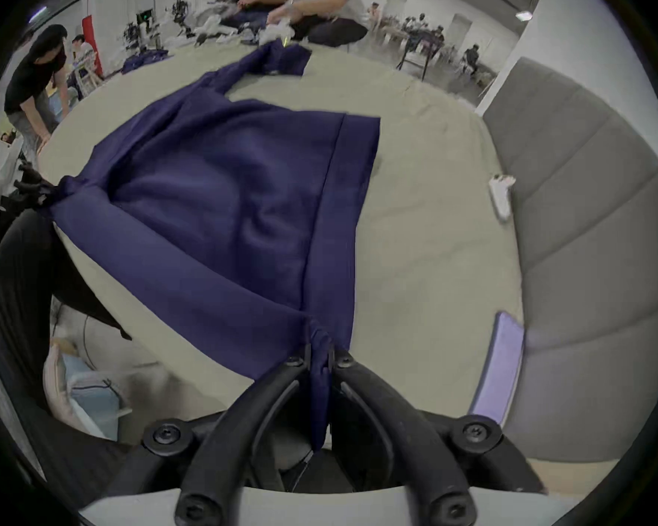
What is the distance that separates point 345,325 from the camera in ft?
0.631

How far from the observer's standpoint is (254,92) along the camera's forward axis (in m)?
0.346

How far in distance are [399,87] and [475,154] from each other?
1.079 feet

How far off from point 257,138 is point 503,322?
42.7cm

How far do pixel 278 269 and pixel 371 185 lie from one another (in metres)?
0.184

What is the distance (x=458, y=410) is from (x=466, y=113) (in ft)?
2.981

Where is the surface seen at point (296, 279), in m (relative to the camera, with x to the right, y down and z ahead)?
(-0.030, 0.016, 0.197)

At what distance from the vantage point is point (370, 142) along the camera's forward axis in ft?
0.846

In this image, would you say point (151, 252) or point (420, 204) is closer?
point (151, 252)

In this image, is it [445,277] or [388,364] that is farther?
[445,277]

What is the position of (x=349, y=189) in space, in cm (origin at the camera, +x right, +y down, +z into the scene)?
(2.4, -8.5, 23.4)

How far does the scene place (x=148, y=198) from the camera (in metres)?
0.191

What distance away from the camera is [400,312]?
0.226 m

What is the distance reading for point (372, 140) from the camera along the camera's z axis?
10.18 inches

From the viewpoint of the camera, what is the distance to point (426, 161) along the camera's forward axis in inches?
13.54

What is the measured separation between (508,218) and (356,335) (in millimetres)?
391

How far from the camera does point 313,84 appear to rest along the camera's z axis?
39.7 centimetres

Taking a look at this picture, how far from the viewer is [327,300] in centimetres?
19.4

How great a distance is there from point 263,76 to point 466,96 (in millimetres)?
4221

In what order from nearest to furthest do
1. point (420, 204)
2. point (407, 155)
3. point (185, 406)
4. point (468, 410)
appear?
1. point (185, 406)
2. point (468, 410)
3. point (420, 204)
4. point (407, 155)

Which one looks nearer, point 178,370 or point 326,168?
point 178,370

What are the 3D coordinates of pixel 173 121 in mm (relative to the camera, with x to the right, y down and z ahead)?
(-258, -233, 234)

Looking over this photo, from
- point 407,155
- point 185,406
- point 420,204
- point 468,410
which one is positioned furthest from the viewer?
point 407,155
